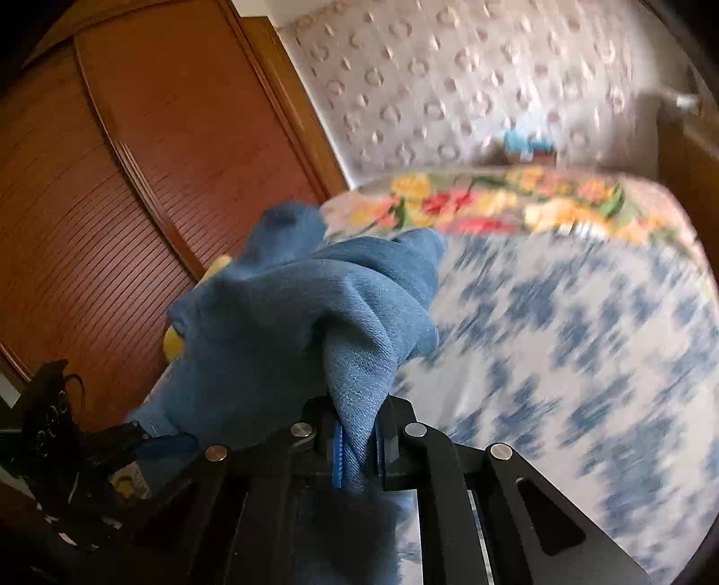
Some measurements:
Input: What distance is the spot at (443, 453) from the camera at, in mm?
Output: 77
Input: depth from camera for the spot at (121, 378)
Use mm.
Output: 599
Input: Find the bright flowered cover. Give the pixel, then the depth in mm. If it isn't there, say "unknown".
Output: (517, 203), 791 millimeters
